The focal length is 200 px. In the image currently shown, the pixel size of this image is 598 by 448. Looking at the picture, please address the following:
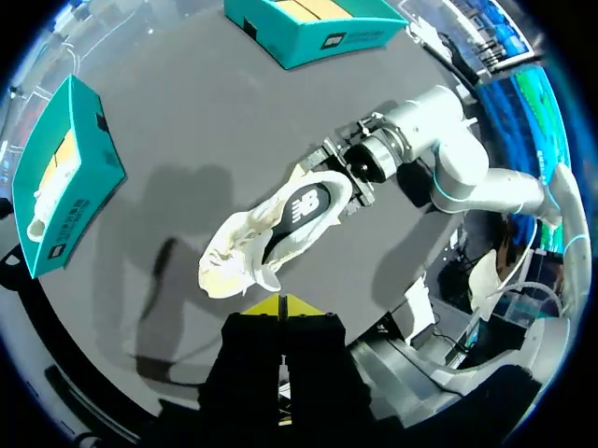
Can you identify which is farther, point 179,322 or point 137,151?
point 179,322

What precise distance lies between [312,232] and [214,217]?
0.177m

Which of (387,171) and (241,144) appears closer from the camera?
(387,171)

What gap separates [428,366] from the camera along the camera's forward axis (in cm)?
43.2

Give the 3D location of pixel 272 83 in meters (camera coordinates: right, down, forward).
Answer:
(-0.041, -0.287, 0.331)

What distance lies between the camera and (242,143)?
333mm

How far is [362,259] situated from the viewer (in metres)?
0.402

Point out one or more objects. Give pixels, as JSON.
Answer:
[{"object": "shoe", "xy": [272, 229]}]

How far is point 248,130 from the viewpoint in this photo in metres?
0.333

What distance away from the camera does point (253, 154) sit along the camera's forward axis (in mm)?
339

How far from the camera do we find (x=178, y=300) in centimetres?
33.0

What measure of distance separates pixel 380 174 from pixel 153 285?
0.452 metres

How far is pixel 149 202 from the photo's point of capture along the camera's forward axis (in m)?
0.304

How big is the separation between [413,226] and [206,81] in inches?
22.65

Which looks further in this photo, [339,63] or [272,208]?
[339,63]

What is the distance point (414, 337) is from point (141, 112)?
1.361 meters

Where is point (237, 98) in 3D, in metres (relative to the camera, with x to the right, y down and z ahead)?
(-0.107, -0.245, 0.321)

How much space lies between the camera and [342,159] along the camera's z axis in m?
0.302
